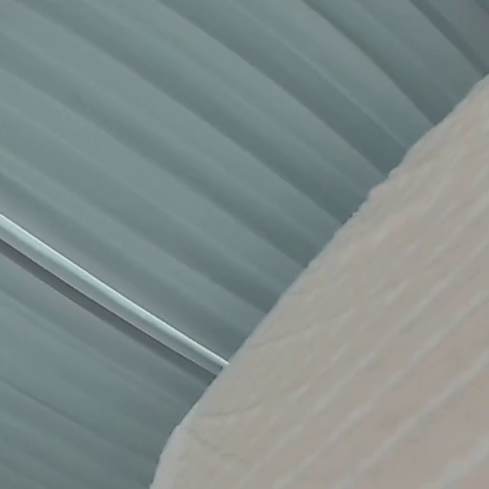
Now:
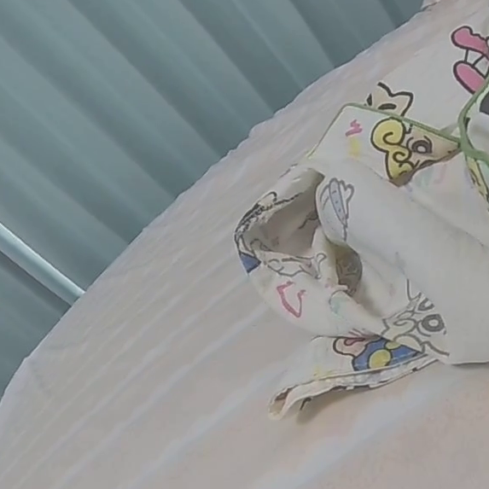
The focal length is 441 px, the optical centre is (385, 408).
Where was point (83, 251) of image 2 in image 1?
[218, 322]
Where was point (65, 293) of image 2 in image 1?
[207, 363]
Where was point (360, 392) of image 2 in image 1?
out of view
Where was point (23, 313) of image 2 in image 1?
[164, 385]
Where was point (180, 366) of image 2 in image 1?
[404, 419]
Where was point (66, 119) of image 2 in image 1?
[187, 204]
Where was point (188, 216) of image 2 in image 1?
[336, 280]
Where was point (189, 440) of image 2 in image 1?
[448, 482]
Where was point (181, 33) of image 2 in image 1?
[281, 111]
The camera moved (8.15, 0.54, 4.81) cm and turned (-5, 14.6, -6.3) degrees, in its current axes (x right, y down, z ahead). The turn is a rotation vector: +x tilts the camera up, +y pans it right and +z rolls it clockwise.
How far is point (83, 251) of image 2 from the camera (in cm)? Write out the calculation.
In image 1: (218, 322)
Lens distortion: too large to triangulate
Depth ≈ 119.0 cm
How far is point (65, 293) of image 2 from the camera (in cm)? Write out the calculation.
In image 1: (207, 363)
Lens distortion: too large to triangulate
Depth ≈ 124.1 cm
